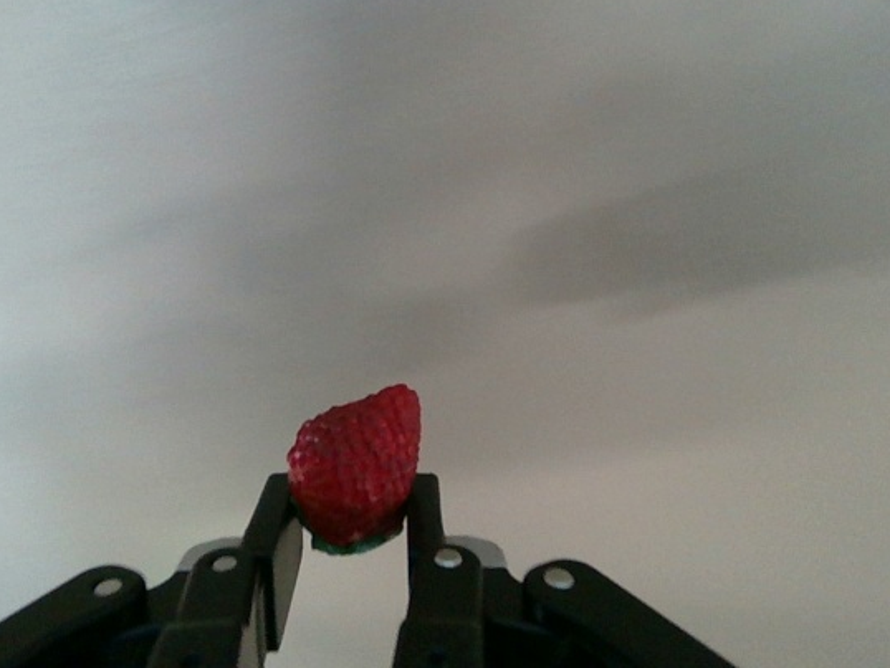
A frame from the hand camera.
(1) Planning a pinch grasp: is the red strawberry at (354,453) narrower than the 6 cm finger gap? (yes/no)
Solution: Yes.
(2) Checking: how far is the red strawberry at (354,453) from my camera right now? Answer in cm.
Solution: It's about 14.2 cm away.
